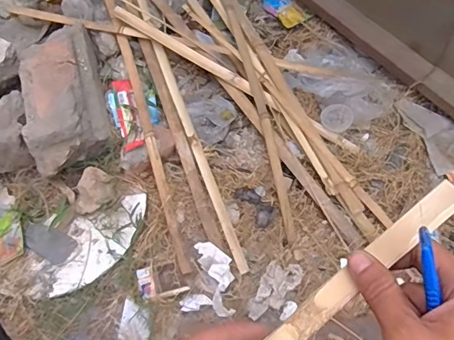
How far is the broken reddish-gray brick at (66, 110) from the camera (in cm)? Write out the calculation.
Endpoints: (52, 32), (83, 161)
Physical size ≈ 28.7 cm
Apparent size = √((83 − 52)² + (161 − 32)²) = 133 px
Focal length ≈ 440 px
Distance from the camera = focal length × physical size ÷ apparent size = 440 × 28.7 ÷ 133 = 94.9 cm
